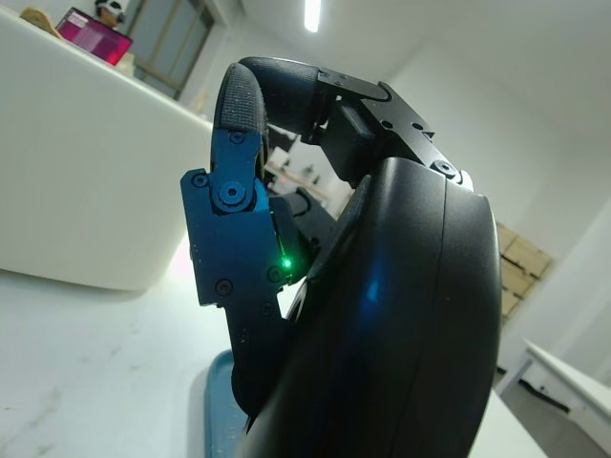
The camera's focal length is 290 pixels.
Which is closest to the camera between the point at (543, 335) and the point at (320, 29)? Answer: point at (543, 335)
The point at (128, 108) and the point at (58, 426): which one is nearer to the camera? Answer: point at (58, 426)
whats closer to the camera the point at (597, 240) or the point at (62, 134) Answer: point at (62, 134)
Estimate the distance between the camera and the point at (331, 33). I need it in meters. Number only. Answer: 3.22
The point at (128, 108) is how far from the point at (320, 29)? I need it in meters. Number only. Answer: 3.77
